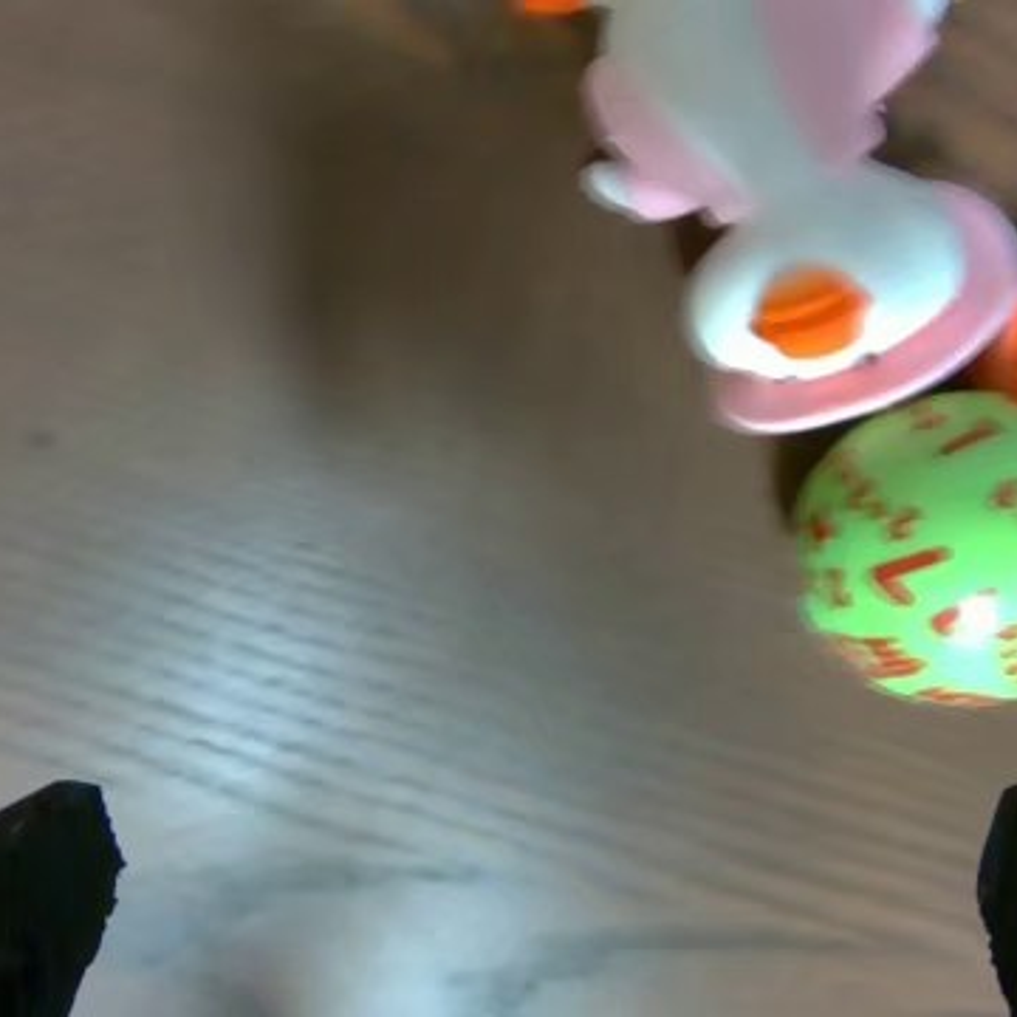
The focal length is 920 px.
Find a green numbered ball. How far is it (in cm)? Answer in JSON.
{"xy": [967, 526], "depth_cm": 16.6}
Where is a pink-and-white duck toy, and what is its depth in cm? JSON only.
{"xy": [854, 286], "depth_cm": 16.6}
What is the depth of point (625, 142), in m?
0.18
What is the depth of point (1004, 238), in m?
0.18
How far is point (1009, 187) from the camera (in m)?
0.22
